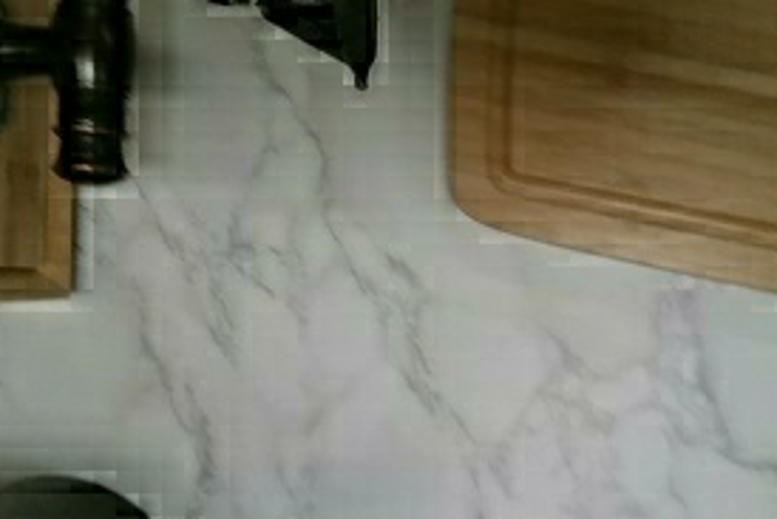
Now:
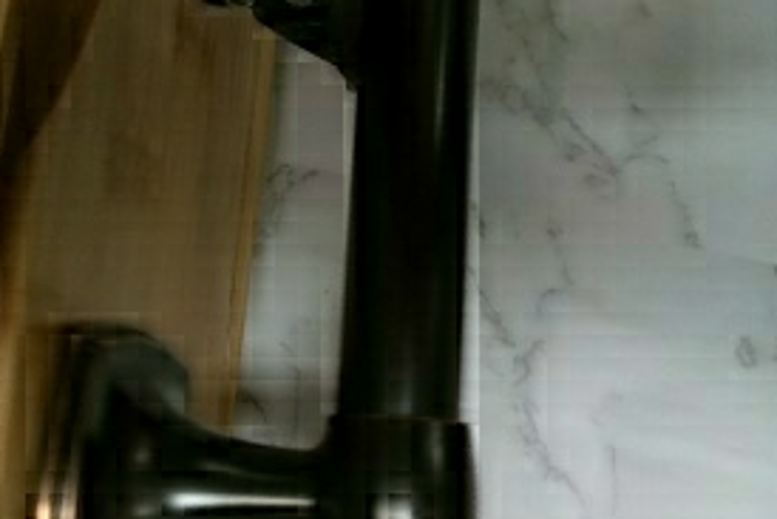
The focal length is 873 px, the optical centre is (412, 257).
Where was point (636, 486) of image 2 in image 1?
[326, 94]
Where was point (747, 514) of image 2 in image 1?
[389, 107]
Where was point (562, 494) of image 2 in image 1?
[283, 102]
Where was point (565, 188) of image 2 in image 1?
out of view
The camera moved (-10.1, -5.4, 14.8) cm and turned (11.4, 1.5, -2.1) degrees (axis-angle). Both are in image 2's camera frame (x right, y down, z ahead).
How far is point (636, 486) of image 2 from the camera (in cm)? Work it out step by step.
Match in image 1: (326, 94)
Lens distortion: small
With the camera's turn undone = (326, 94) rotated by (-11.4, -1.5, 2.1) degrees = (307, 266)
Shift in x = 307 - 636 = -329 px
Pixels from centre = 307 - 412 = -105 px
Depth = (focal length * move right - pixels from centre * move ahead) / shift = (873 * (-10.1) - (-105) * 14.8) / (-329) = (-8817.3 - (-1554)) / (-329) = -7263.3 / (-329) = 22.1 cm
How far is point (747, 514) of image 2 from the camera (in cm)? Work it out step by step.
Match in image 1: (389, 107)
Lens distortion: small
With the camera's turn undone = (389, 107) rotated by (-11.4, -1.5, 2.1) degrees = (369, 281)
Shift in x = 369 - 747 = -378 px
Pixels from centre = 369 - 412 = -43 px
Depth = (focal length * move right - pixels from centre * move ahead) / shift = (873 * (-10.1) - (-43) * 14.8) / (-378) = (-8817.3 - (-636.4)) / (-378) = -8180.9 / (-378) = 21.6 cm
